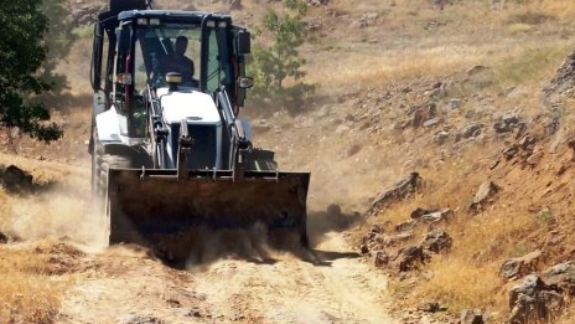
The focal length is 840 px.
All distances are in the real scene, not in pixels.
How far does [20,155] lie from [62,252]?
55.6ft

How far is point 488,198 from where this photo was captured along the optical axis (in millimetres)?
13094

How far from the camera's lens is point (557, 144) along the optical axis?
13.3 metres

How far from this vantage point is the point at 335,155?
22.4 metres

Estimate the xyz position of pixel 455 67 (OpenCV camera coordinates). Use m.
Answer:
(5.33, -3.00, 27.05)

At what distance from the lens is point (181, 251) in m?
12.1

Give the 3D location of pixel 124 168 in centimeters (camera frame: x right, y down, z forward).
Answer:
(-248, 9, 1270)

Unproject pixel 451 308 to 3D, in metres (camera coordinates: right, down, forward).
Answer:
(1.84, 1.64, 9.57)

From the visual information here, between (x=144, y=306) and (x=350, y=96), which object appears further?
(x=350, y=96)

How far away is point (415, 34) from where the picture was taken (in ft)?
148

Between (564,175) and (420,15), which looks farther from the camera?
(420,15)

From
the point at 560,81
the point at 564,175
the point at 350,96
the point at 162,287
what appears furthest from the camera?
the point at 350,96

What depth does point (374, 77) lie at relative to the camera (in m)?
29.4

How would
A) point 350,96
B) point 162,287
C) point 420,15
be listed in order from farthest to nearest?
point 420,15
point 350,96
point 162,287

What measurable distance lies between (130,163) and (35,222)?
7.01 ft

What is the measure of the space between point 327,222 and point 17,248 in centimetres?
597

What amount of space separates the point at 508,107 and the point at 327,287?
9.03 meters

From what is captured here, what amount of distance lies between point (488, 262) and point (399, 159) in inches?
349

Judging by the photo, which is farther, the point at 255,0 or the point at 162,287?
the point at 255,0

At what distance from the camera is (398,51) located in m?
39.7

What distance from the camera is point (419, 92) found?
23.9 m

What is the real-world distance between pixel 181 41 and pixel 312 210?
14.9ft

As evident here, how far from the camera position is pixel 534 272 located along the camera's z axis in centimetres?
980
